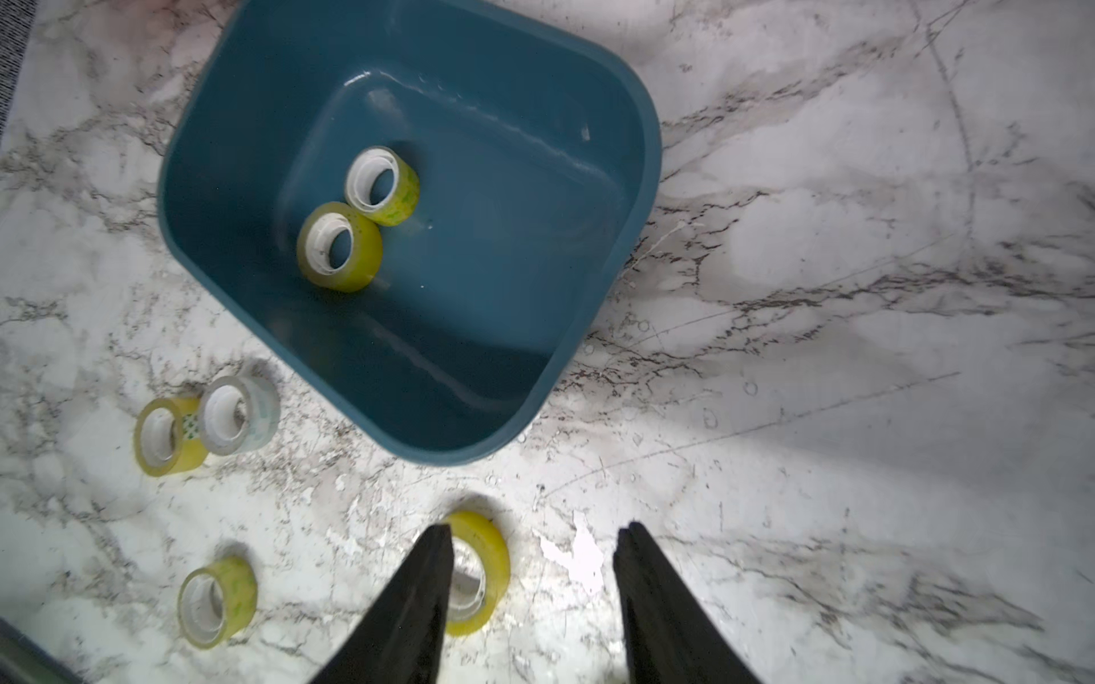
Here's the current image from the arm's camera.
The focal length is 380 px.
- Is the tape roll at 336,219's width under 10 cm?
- Yep
